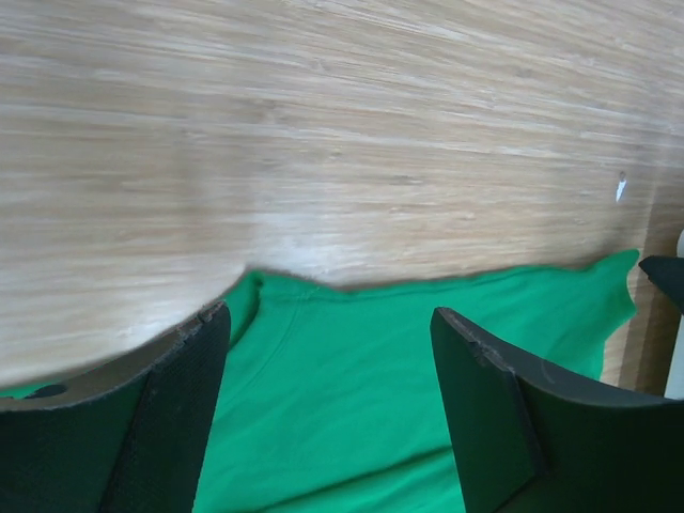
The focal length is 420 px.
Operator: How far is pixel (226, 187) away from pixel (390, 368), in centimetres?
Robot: 15.4 centimetres.
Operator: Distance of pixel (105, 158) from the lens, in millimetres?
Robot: 177 millimetres.
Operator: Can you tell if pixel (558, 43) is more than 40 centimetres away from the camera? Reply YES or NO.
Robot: NO.
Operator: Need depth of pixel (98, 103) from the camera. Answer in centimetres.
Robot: 17.2 centimetres.
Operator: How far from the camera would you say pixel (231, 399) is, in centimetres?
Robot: 22.4 centimetres.
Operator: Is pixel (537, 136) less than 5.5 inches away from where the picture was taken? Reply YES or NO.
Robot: NO.
